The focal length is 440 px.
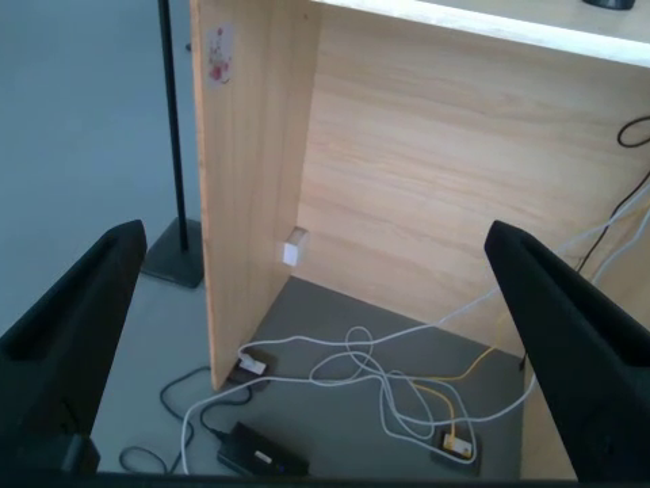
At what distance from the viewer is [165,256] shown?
4.786ft

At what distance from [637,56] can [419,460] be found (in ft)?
3.23

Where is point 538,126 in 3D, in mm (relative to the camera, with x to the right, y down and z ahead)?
(440, -243, 985)

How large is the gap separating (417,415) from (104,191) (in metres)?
1.36

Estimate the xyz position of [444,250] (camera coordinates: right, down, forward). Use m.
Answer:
(0.315, 0.018, 1.237)

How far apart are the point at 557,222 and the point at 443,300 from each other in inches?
14.91

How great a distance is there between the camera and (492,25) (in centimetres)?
44.3

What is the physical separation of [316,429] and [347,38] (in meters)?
0.93

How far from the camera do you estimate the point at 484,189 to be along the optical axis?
110.3 centimetres

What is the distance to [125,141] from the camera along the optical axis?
1906mm

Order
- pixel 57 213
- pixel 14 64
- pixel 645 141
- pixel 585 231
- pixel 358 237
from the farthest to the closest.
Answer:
pixel 14 64 > pixel 57 213 > pixel 358 237 > pixel 585 231 > pixel 645 141

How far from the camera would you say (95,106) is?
2.07 metres

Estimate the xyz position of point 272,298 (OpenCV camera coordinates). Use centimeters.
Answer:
(-16.2, 16.9, 135.8)

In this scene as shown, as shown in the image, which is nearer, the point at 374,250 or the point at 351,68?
the point at 351,68

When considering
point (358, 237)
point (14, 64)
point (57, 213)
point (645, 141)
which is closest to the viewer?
point (645, 141)

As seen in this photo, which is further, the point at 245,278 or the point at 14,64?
the point at 14,64

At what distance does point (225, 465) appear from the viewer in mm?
1040

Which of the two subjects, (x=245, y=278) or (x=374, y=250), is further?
(x=374, y=250)

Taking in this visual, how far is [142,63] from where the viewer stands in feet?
7.80

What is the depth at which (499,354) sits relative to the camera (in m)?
1.35

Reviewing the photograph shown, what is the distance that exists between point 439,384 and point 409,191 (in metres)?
0.54

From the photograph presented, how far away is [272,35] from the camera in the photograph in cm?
77.0

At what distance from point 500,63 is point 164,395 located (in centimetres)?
109.6
